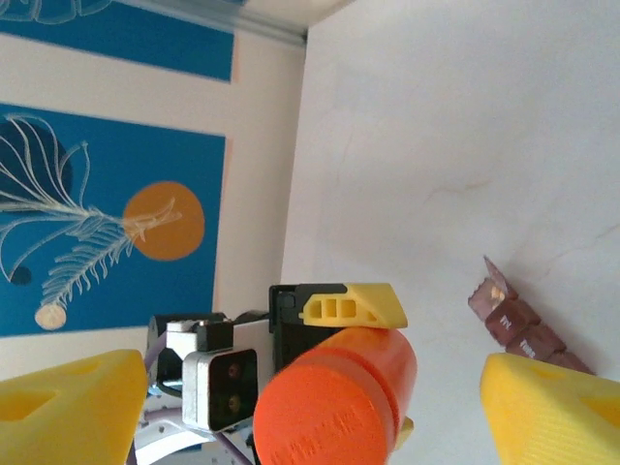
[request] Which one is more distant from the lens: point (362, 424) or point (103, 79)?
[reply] Point (103, 79)
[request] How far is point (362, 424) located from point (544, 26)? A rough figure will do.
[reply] 15 in
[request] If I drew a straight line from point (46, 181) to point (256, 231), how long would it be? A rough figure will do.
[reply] 16 in
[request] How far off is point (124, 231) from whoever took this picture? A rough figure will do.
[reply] 29 in
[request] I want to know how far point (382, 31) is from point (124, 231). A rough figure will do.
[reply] 23 in
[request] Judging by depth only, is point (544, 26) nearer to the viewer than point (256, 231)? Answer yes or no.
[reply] Yes
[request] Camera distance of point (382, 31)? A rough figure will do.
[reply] 22 in
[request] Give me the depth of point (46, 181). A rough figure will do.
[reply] 26 in
